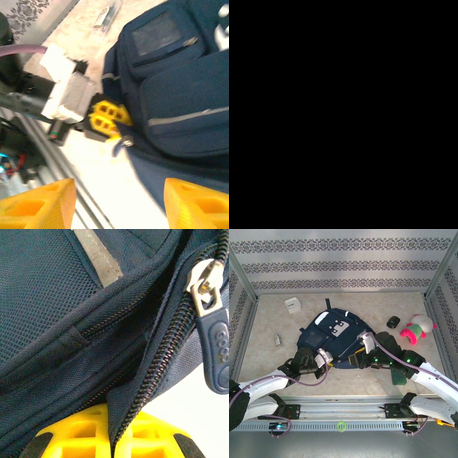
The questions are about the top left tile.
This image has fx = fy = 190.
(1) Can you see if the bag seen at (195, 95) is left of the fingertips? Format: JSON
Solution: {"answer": false}
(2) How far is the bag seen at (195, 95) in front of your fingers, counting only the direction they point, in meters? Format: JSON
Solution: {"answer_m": 0.146}
